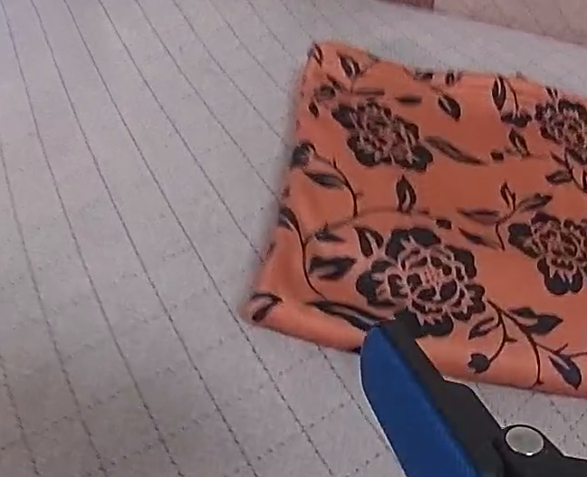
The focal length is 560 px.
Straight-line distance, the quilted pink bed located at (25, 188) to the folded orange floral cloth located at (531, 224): 37.6 centimetres.
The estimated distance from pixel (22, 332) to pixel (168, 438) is 12.1 centimetres.
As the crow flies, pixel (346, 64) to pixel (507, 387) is 28.6 centimetres.
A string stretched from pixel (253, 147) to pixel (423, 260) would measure 17.3 centimetres.
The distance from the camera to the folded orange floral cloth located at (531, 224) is 36.0 centimetres.
